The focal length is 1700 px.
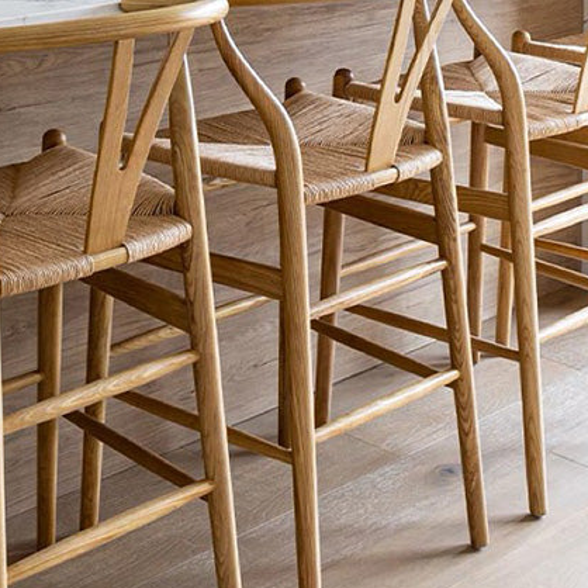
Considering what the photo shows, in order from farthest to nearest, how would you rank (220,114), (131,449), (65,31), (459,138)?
(459,138) → (220,114) → (131,449) → (65,31)

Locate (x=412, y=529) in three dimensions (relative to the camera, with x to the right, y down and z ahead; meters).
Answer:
(0.19, 0.37, 2.75)

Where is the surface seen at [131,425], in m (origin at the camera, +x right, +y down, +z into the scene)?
(-0.28, 0.22, 2.92)

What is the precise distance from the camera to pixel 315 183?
2393 millimetres

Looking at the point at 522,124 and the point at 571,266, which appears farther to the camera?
the point at 571,266

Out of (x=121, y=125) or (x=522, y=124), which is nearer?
(x=121, y=125)

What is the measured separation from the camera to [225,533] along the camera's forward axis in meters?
2.22

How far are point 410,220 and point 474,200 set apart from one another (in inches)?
8.0

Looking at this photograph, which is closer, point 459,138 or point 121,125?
point 121,125

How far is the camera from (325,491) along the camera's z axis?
2.88 m

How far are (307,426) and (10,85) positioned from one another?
2.31ft

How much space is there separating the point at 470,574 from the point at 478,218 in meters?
0.90

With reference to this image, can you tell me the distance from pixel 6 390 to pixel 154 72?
0.77 m

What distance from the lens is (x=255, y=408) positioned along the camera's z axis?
3.18 m

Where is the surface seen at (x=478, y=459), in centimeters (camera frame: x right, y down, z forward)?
(28, 25, 265)

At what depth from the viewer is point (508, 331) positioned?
3.50 m

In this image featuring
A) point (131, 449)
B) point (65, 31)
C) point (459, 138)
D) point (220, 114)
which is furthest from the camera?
point (459, 138)

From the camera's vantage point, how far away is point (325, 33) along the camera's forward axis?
10.2ft

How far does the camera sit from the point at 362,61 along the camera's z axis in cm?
321

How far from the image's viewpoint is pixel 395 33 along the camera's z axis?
2368 millimetres

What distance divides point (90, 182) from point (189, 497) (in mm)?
441

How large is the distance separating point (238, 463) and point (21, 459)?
0.42 metres

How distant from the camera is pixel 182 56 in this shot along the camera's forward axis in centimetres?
201
